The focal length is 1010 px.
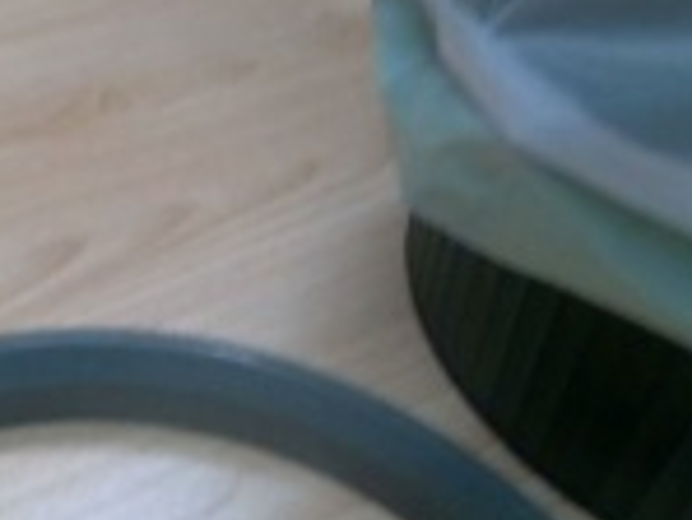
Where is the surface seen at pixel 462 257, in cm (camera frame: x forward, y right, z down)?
(26.3, 2.9, -0.1)

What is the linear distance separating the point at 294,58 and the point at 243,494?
188 mm

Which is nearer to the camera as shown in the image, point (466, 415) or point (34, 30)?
point (466, 415)

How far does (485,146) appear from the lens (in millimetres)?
179

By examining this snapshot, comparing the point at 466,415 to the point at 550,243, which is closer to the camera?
the point at 550,243

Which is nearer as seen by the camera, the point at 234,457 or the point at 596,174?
the point at 596,174

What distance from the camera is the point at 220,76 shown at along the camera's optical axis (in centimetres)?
36.5

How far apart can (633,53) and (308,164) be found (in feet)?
0.619

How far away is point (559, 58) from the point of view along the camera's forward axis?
16.8 cm

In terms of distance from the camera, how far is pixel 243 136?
34.2 centimetres

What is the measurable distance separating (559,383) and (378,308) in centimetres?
6.7

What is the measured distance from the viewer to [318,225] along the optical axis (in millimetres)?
318

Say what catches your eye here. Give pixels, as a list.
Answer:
- ring (350, 424)

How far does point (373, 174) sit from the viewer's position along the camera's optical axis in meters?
0.339

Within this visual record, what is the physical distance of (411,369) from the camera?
283 mm

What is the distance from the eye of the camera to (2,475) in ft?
0.782

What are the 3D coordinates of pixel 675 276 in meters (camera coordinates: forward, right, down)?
(0.160, 0.049, 0.002)

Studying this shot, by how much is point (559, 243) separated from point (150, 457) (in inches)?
4.87
